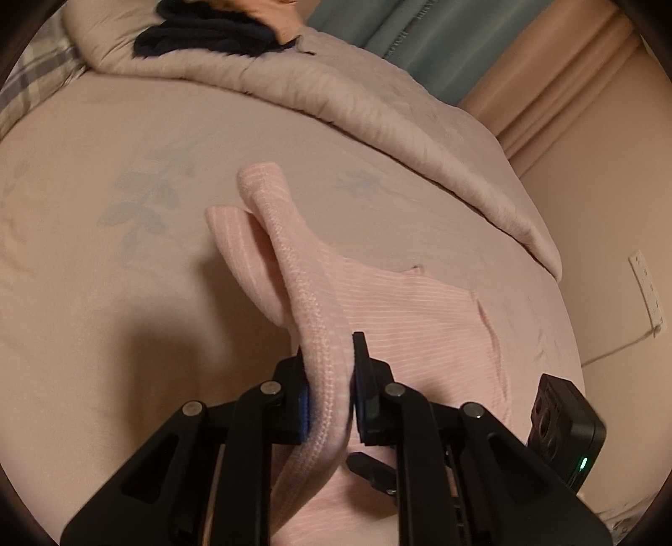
the pink ribbed garment at pixel column 412, row 318 camera range:
26.4 cm
depth at the rolled beige duvet at pixel column 378, row 109:
39.2 cm
direct distance the pink ribbed garment at pixel column 412, row 318–the spot at pixel column 410, row 347:
3.2 cm
the spot at pixel column 410, row 347 or the spot at pixel column 401, row 95 farther away:
The spot at pixel column 401, row 95
